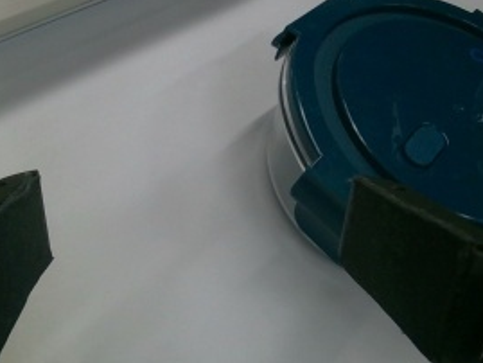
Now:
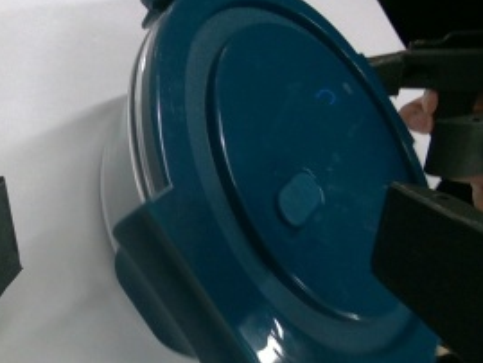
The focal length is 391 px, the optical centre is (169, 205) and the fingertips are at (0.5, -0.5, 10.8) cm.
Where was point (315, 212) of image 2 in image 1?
[441, 152]
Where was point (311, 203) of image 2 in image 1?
[436, 147]
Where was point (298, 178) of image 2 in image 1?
[420, 131]
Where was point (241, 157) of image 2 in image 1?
[368, 126]
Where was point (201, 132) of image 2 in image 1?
[334, 118]
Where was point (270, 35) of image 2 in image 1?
[378, 31]
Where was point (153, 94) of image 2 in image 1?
[296, 103]
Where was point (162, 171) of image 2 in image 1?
[313, 148]
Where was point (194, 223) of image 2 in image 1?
[342, 174]
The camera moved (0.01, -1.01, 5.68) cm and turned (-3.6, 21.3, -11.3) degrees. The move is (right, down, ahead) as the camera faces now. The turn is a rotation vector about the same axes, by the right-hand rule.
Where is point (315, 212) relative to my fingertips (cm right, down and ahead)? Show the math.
Match in image 1: (441, 152)
Lens distortion: small
With the camera's turn undone = (441, 152) rotated by (3.6, -21.3, 11.3) degrees = (271, 170)
Parallax in x = 271 - 315 = -44 px
Pixels from centre = 271 - 169 = 102 px
Depth = (focal length * move right - pixels from centre * move ahead) / parallax = (391 * 0.01 - 102 * 5.68) / (-44) = (3.91 - 579.36) / (-44) = -575.45 / (-44) = 13.1 cm
Right of the camera = (x - centre x) * depth / focal length = (315 - 169) * 13.1 / 391 = 4.9 cm
Down from the camera = (y - centre y) * depth / focal length = (212 - 205) * 13.1 / 391 = 0.2 cm
Offset = (right, down, depth) - fingertips = (4.9, 0.2, 13.1) - (0.5, -0.5, 10.8) = (4.4, 0.7, 2.3) cm
Between the fingers? no
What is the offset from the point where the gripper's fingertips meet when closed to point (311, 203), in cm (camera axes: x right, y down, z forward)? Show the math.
Match in image 1: (436, 147)
Lens distortion: small
With the camera's turn undone = (436, 147) rotated by (3.6, -21.3, 11.3) degrees = (268, 165)
Parallax in x = 268 - 311 = -43 px
Pixels from centre = 268 - 169 = 99 px
Depth = (focal length * move right - pixels from centre * move ahead) / parallax = (391 * 0.01 - 99 * 5.68) / (-43) = (3.91 - 562.32) / (-43) = -558.41 / (-43) = 13.0 cm
Right of the camera = (x - centre x) * depth / focal length = (311 - 169) * 13.0 / 391 = 4.7 cm
Down from the camera = (y - centre y) * depth / focal length = (203 - 205) * 13.0 / 391 = -0.1 cm
Offset = (right, down, depth) - fingertips = (4.7, -0.1, 13.0) - (0.5, -0.5, 10.8) = (4.2, 0.4, 2.2) cm
Between the fingers? no
